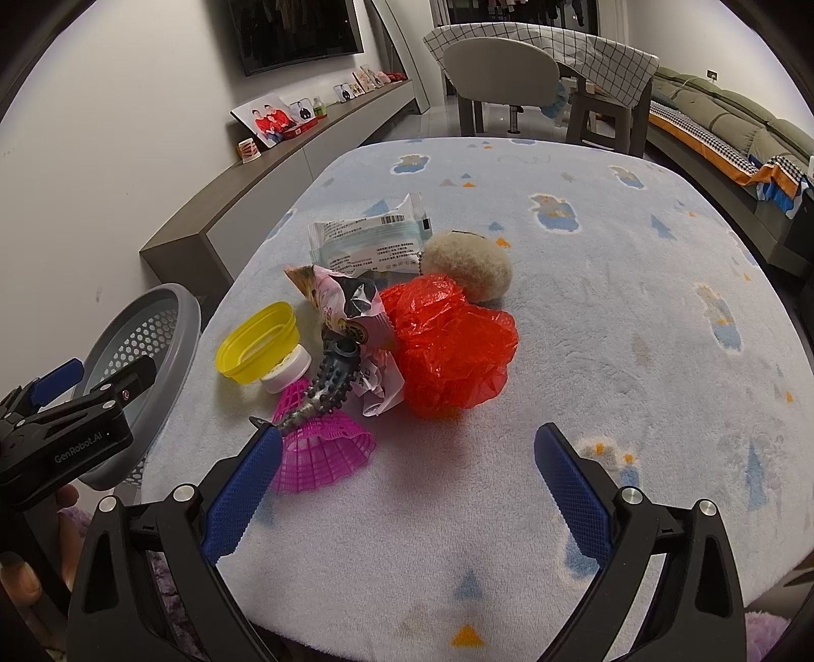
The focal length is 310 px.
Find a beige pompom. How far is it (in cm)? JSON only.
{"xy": [473, 260], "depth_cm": 18.3}
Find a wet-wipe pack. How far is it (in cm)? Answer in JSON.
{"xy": [385, 242], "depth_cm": 24.0}
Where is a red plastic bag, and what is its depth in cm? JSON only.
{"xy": [456, 350], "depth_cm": 12.3}
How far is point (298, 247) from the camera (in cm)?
31.8
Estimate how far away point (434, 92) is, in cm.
248.8
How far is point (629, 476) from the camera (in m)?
0.139
